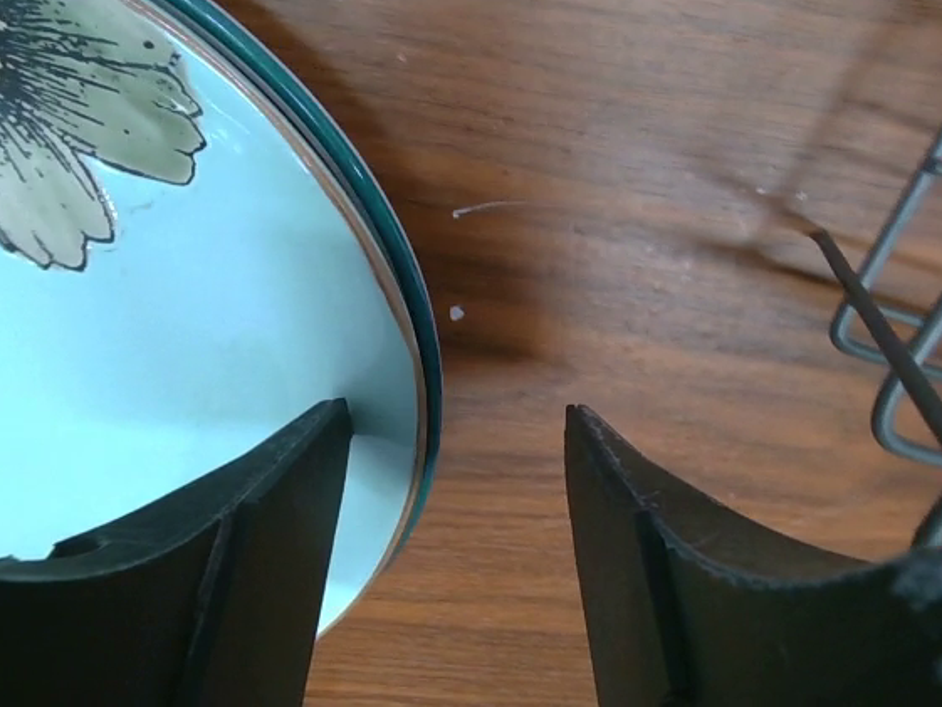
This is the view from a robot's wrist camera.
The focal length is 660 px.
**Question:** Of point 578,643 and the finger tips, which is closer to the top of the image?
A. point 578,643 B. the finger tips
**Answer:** B. the finger tips

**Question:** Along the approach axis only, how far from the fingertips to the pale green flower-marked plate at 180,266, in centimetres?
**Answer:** 1.7 centimetres.

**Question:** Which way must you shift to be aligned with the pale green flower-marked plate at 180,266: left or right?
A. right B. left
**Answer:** B. left

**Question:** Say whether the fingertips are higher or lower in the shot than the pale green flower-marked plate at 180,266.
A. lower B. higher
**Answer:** A. lower

